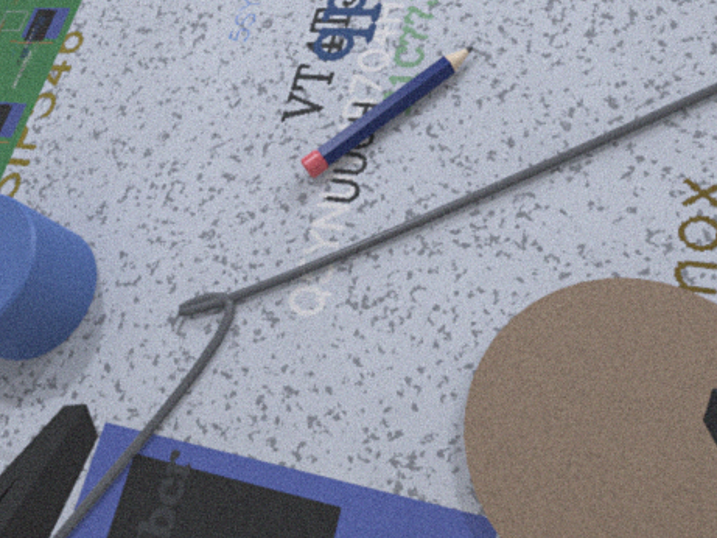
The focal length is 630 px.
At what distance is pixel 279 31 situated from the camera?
295mm

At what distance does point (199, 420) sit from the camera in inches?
9.41

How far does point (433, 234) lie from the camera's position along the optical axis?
238mm

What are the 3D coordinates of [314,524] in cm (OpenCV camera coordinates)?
(-1.5, 8.7, 21.4)

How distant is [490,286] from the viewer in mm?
224

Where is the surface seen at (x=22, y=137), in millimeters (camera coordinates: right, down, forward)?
(-164, -64, 318)

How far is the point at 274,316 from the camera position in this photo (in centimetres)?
24.5

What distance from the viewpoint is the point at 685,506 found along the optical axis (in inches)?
7.09

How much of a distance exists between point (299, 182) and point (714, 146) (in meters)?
0.160

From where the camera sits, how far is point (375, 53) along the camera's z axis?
0.275m

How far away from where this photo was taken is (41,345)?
0.262m

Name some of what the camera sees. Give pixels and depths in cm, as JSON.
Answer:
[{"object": "pencil", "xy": [383, 112], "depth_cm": 25.3}, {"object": "coaster", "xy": [624, 445], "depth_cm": 19.0}]
